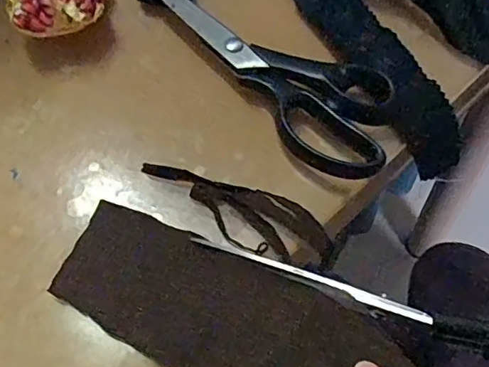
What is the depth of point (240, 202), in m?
0.29
